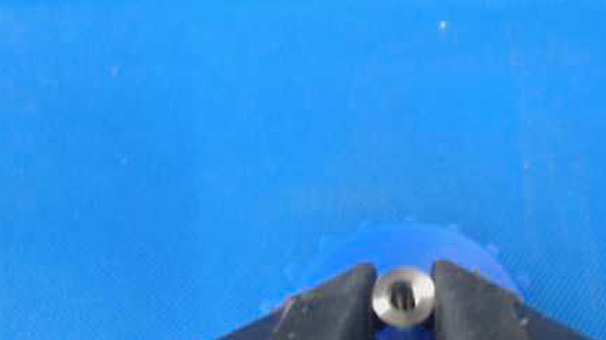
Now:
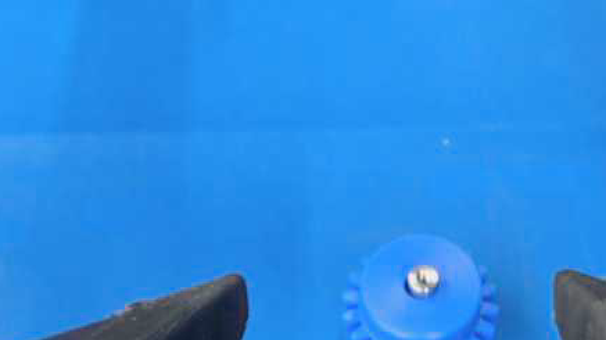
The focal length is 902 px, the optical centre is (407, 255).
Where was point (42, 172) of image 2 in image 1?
out of view
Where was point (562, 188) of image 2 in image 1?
[592, 112]
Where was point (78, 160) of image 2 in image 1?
out of view
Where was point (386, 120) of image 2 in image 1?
out of view
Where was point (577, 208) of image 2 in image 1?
out of view
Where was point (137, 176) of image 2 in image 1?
out of view
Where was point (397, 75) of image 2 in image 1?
out of view
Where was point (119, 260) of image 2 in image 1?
out of view
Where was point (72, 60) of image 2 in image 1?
out of view
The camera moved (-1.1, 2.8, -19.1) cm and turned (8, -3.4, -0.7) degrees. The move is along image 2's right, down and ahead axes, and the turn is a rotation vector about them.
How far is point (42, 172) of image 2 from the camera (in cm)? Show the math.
Same point in image 1: out of view, so can't triangulate
Estimated depth ~ 41.9 cm
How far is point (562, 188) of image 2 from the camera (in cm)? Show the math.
Same point in image 1: (592, 112)
Lens distortion: small
Corrected for the turn = (592, 112) rotated by (-8, 3.4, 0.7) degrees = (647, 241)
Parallax in x = 647 - 562 = 85 px
Pixels from centre = 647 - 407 = 240 px
Depth = (focal length * move right - pixels from centre * move ahead) / parallax = (902 * (-1.1) - 240 * (-19.1)) / 85 = (-992.2 - (-4584)) / 85 = 3591.8 / 85 = 42.3 cm
